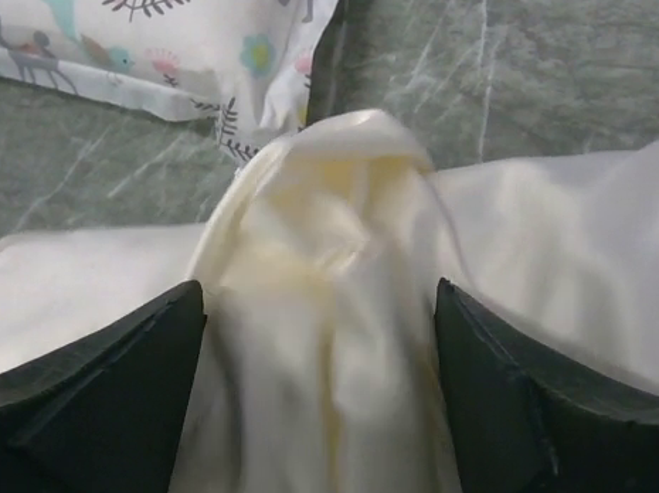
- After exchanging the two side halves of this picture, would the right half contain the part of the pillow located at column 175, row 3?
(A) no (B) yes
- B
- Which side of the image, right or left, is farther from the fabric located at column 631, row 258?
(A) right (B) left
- B
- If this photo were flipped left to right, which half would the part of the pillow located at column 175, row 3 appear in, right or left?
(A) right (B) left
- A
